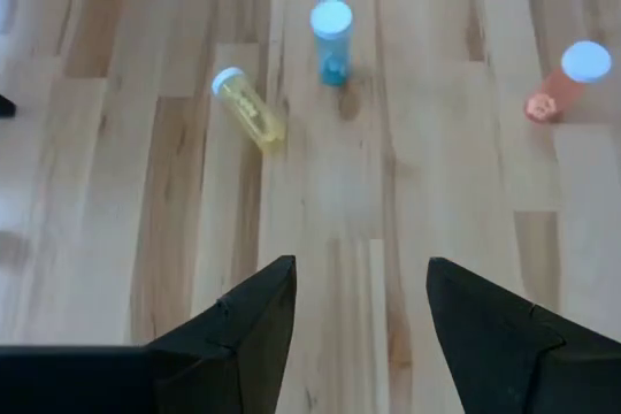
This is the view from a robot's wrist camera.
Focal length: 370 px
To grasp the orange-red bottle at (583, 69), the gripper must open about 24 mm.
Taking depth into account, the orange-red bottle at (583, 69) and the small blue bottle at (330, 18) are 160 mm apart.
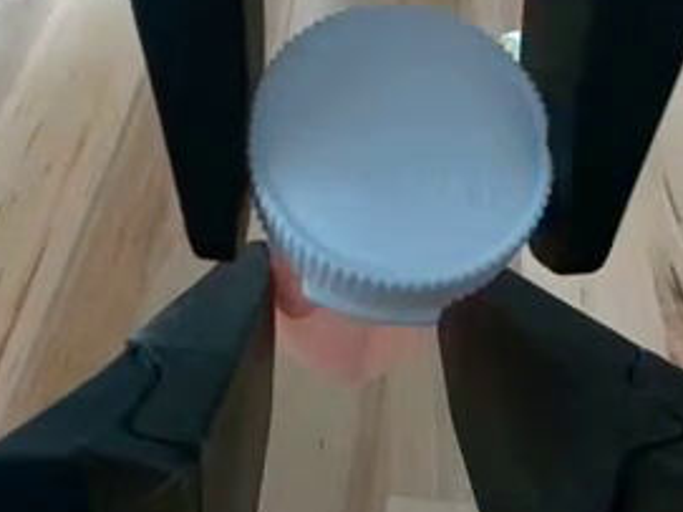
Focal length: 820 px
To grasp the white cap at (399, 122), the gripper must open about 27 mm.
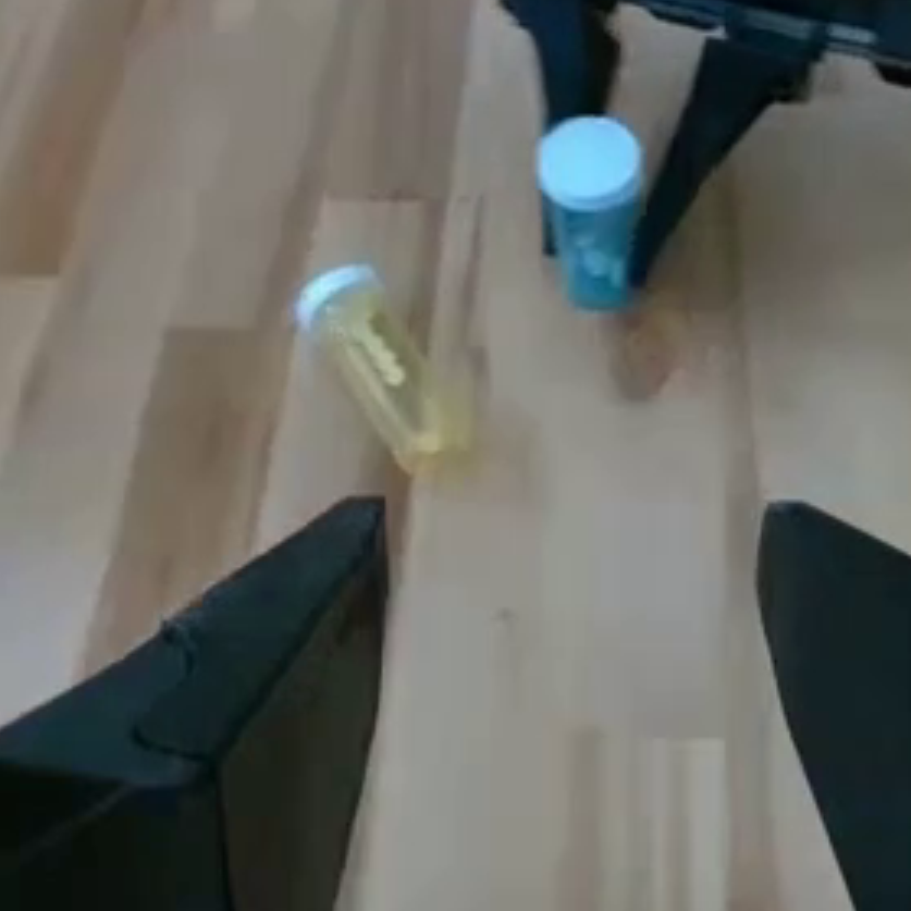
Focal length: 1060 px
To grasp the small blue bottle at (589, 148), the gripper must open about 23 mm.
